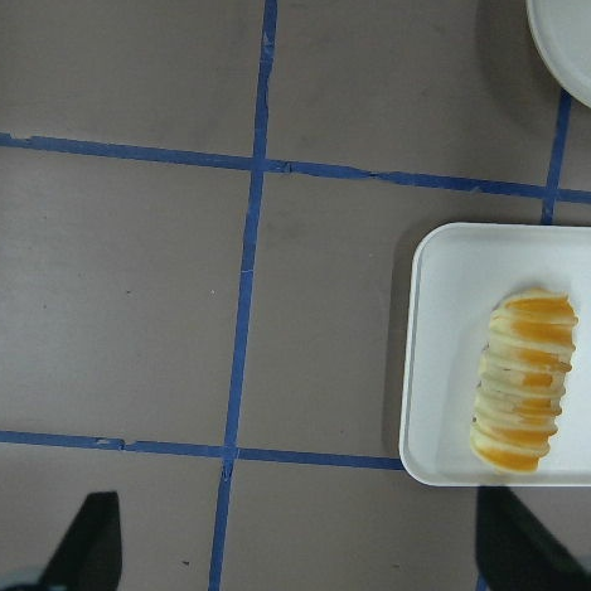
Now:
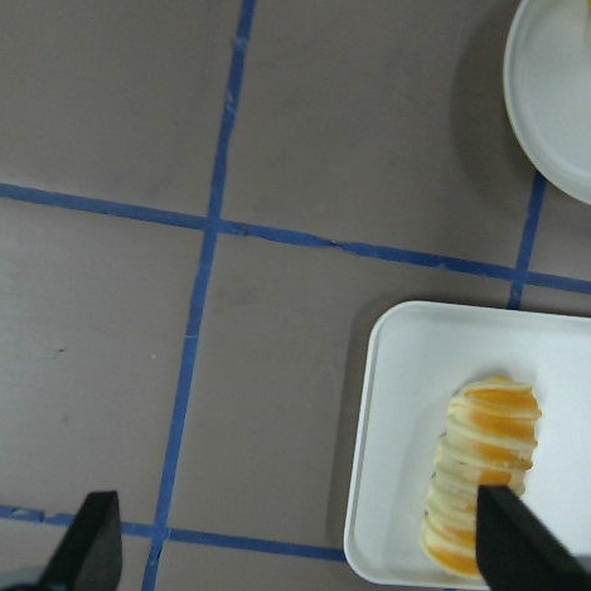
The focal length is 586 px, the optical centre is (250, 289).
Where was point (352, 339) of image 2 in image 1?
[395, 263]
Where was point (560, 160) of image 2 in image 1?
[585, 78]
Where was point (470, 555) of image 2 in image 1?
[519, 451]
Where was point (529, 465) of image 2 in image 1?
[569, 368]
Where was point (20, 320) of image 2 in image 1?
[88, 267]
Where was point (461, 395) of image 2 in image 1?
[502, 307]
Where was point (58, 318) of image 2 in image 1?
[123, 262]
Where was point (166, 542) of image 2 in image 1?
[237, 461]
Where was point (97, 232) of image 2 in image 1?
[153, 179]
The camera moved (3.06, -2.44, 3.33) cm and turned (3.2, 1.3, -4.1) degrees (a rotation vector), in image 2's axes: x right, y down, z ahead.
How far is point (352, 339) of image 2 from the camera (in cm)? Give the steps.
Match in image 1: (395, 263)
Lens distortion: small
Corrected for the turn = (395, 263) rotated by (-3.2, -1.3, 4.1) degrees = (381, 306)
Parallax in y = 306 − 339 = -33 px
Pixels from centre = 306 − 289 = 17 px
Depth = (focal length × move down − pixels from centre × move ahead) ÷ parallax = (586 × (-2.44) − 17 × 3.33) ÷ (-33) = (-1429.84 − 56.61) ÷ (-33) = -1486.45 ÷ (-33) = 45.0 cm
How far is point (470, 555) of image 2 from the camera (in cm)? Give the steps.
Match in image 1: (519, 451)
Lens distortion: small
Corrected for the turn = (519, 451) rotated by (-3.2, -1.3, 4.1) degrees = (494, 504)
Parallax in y = 504 − 555 = -51 px
Pixels from centre = 504 − 289 = 215 px
Depth = (focal length × move down − pixels from centre × move ahead) ÷ parallax = (586 × (-2.44) − 215 × 3.33) ÷ (-51) = (-1429.84 − 715.95) ÷ (-51) = -2145.79 ÷ (-51) = 42.1 cm
